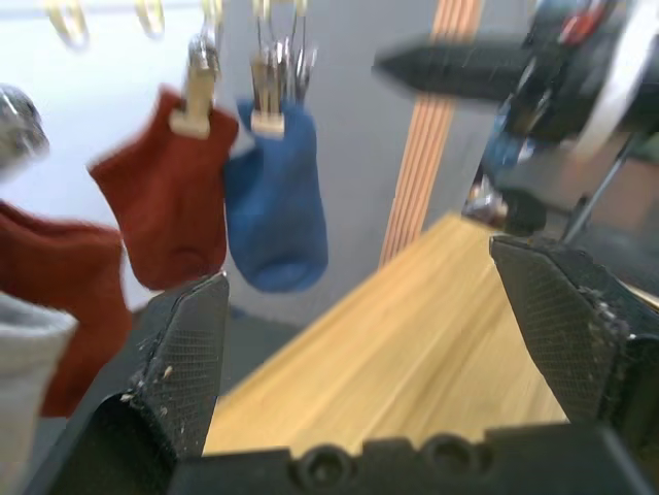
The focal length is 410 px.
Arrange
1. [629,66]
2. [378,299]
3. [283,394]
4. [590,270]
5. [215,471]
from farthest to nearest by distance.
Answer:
1. [378,299]
2. [283,394]
3. [629,66]
4. [590,270]
5. [215,471]

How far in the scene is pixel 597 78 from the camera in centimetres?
16.2

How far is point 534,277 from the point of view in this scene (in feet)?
0.29

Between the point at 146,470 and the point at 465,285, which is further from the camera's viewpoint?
the point at 465,285

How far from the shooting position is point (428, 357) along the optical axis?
1.347 ft

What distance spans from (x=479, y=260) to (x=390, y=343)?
23.2 centimetres

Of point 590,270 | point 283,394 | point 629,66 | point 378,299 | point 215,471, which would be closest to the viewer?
point 215,471

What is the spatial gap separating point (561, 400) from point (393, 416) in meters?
0.29

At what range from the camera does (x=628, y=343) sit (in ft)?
0.20

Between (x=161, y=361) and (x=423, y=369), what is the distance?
1.203 ft

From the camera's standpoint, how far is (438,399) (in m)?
0.37

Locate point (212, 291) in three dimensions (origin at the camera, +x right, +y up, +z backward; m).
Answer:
(-0.029, -0.012, -0.097)

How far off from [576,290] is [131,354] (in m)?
0.08

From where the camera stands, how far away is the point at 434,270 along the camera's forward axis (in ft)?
1.77

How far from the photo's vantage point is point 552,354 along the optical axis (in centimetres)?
8.1

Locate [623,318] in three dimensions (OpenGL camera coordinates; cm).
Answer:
(4.6, -1.2, -6.4)

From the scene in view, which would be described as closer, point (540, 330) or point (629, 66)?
point (540, 330)

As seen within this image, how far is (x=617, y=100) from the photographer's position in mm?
161

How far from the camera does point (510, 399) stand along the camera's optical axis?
0.38 metres

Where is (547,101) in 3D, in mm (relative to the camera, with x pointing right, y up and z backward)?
(91, 59, -172)

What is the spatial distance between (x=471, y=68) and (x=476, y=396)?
309mm

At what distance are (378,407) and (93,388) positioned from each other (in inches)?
12.71

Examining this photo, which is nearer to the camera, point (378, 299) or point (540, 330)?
point (540, 330)
